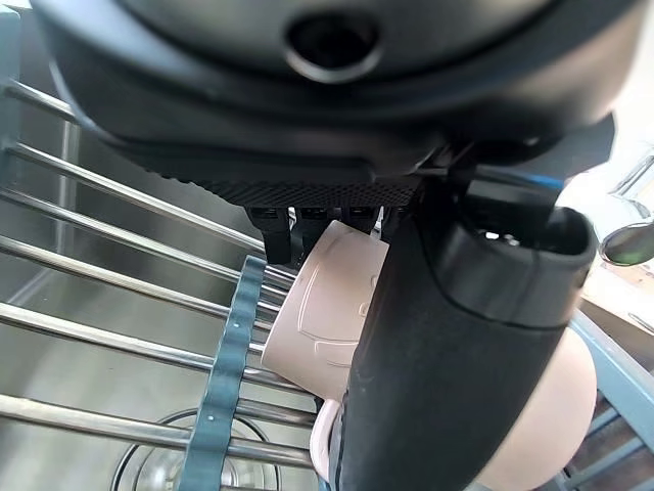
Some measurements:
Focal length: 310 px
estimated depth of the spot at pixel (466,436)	3.0 in.
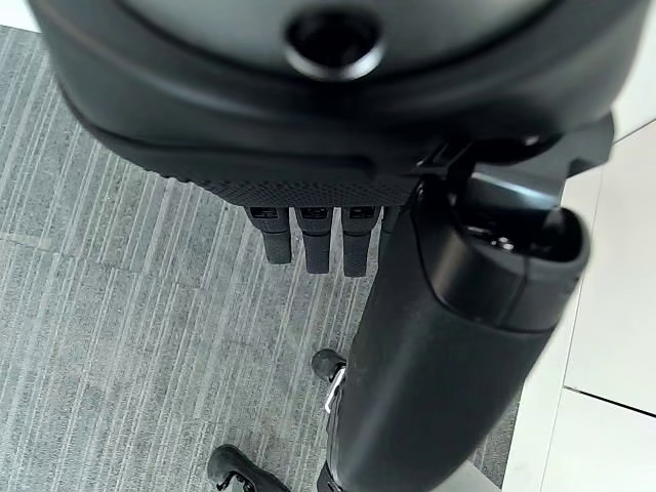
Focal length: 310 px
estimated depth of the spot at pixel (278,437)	23.0 in.
